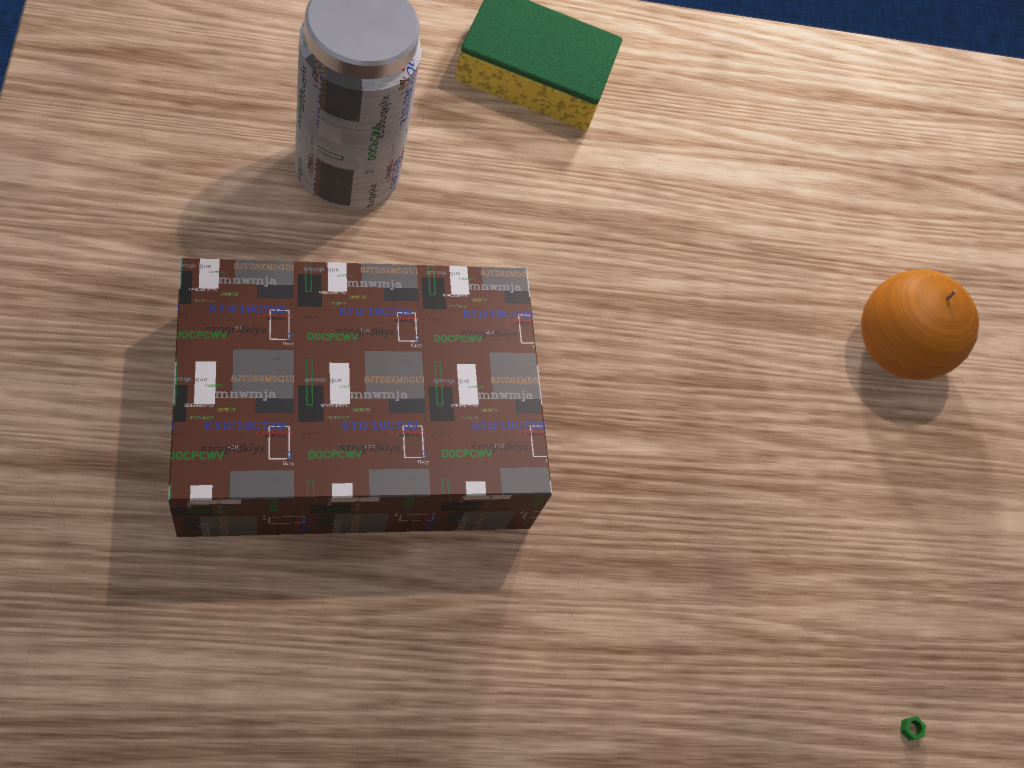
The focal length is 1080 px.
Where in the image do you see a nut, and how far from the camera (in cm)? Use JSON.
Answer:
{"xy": [918, 726], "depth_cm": 67.7}

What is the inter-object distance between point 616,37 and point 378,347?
1.154 feet

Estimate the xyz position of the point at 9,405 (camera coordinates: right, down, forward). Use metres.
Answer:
(-0.305, 0.013, 0.657)

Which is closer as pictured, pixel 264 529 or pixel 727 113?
pixel 264 529

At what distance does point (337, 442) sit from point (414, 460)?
1.77 inches

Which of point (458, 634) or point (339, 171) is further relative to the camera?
point (339, 171)

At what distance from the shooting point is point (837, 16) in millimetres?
2357

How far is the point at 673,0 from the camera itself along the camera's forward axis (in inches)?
89.69

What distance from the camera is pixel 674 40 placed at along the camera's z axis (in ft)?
2.973

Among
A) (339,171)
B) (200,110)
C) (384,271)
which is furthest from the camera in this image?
(200,110)

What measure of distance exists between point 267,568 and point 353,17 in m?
0.334

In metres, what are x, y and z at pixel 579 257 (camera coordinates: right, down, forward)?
(0.049, -0.092, 0.789)

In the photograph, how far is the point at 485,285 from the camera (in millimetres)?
686

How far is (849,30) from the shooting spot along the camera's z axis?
92.29 inches

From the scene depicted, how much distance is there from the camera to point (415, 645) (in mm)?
641

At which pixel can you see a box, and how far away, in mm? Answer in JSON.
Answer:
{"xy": [354, 399], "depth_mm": 633}

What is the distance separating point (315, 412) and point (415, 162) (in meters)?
0.253

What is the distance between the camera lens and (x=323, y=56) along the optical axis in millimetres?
642

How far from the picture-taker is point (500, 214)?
0.792m
